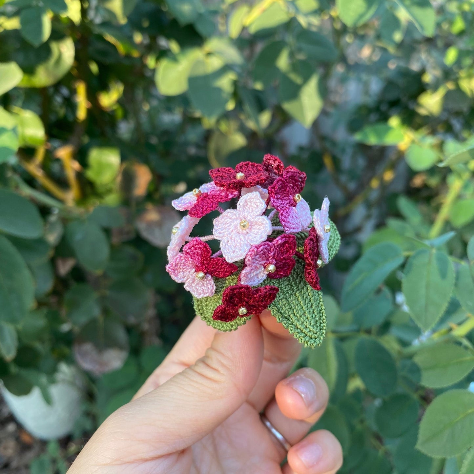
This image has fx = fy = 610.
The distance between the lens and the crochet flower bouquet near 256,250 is 20.8cm.
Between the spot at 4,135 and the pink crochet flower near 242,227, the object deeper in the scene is the spot at 4,135.
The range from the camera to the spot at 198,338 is 29.8cm.
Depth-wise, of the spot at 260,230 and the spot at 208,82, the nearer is the spot at 260,230.
